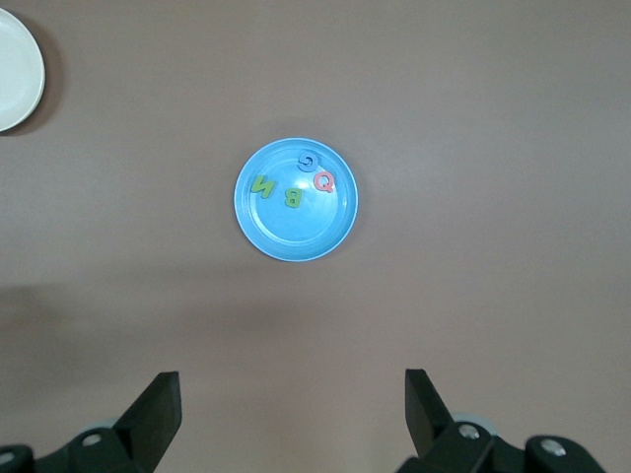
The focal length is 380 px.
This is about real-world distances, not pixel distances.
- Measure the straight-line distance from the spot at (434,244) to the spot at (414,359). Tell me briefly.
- Close to 0.200 m.
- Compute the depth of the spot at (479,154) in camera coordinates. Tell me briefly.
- That's 0.630 m.
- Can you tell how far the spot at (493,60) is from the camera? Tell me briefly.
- I'd say 0.618 m.
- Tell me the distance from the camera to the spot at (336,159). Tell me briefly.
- 0.616 m, roughly.
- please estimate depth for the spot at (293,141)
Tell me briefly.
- It's 0.611 m away.
